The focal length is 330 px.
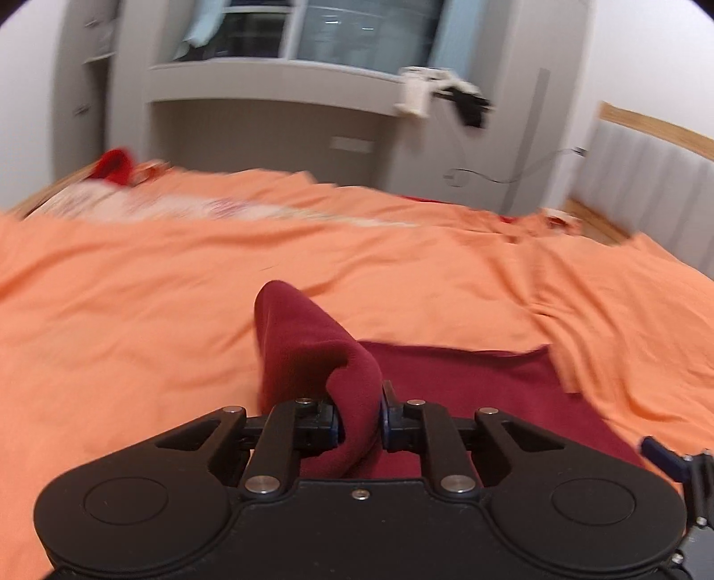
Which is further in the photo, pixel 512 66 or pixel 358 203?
pixel 512 66

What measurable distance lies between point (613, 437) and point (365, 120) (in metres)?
2.209

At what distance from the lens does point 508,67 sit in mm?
1372

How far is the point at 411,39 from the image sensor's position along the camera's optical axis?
76.14 inches

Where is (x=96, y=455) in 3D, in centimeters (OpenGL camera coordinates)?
(-20.8, -11.6, -17.6)

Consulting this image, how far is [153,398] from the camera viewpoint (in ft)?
0.806

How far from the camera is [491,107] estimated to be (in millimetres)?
1513

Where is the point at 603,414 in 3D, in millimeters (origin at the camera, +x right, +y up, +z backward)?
(321, -145, -346)

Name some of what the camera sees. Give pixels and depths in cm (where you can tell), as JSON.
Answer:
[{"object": "padded headboard", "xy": [647, 179]}, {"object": "pale patterned cloth", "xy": [179, 205], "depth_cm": 70.8}, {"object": "dark red garment", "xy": [313, 353]}]

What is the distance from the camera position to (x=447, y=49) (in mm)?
1647

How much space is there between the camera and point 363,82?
4.591 ft

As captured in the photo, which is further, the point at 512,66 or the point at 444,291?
the point at 512,66

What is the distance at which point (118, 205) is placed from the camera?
66.3 cm

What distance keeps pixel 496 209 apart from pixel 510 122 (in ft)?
1.801

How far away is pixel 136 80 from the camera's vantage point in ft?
3.742

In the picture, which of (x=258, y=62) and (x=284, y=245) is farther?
(x=258, y=62)

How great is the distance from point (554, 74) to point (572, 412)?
2.049 m

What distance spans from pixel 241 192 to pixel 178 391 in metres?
0.849
